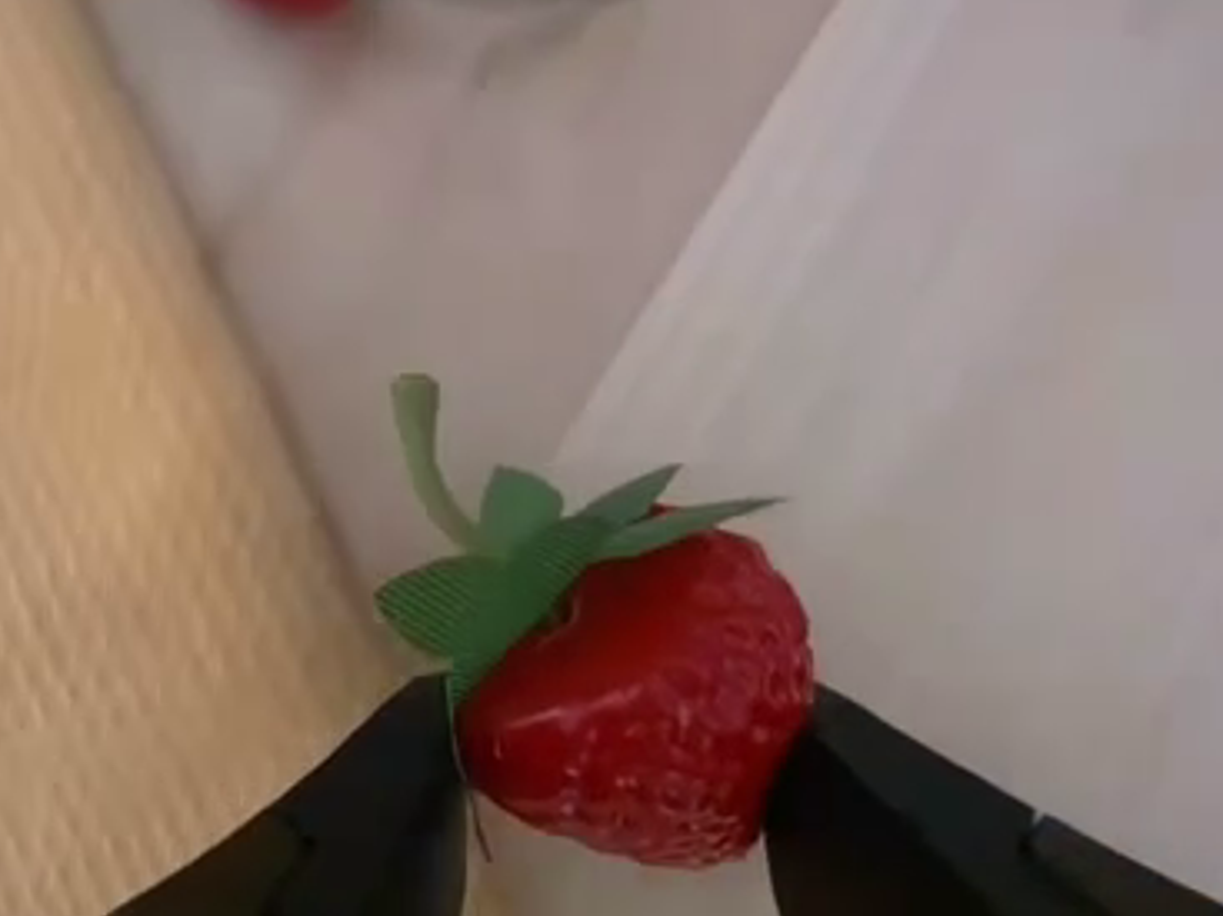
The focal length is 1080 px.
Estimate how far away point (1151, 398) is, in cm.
12.9
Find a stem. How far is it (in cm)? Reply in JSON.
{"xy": [438, 501], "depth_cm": 12.6}
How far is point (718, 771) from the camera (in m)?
0.090
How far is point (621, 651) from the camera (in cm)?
9.3
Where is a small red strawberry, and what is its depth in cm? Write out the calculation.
Position in the image: (608, 614)
Edges: (404, 575), (805, 720)
Size in pixels = sqrt((805 - 404)**2 + (720 - 575)**2) = 426 px
Actual size ~ 4.0 cm
Distance from the camera = focal length * actual size / size in pixels = 1080 * 4.0 / 426 = 10.1 cm
